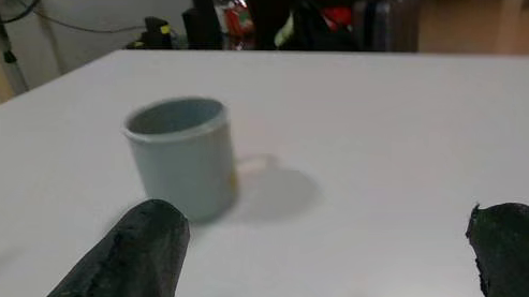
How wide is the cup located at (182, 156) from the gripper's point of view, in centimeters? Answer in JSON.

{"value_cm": 7.6}

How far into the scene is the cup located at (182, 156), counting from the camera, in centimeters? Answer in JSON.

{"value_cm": 31.9}

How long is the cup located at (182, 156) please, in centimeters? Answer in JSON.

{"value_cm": 10.8}

